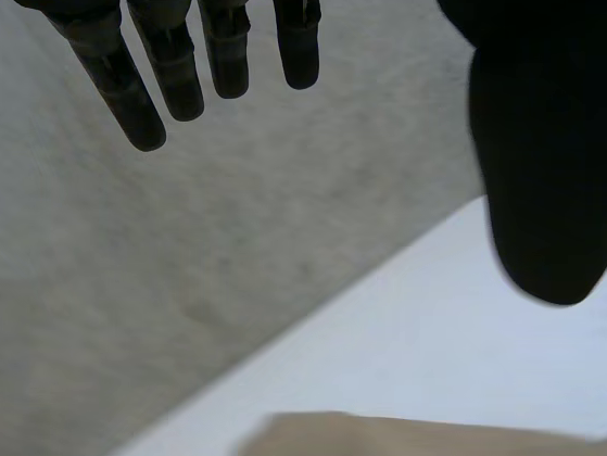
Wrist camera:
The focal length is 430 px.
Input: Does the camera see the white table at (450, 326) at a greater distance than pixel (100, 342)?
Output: no
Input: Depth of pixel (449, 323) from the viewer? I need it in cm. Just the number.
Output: 48.9
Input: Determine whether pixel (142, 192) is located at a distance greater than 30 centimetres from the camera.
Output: yes
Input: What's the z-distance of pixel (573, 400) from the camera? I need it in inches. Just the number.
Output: 12.3
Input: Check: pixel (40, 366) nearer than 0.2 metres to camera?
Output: no
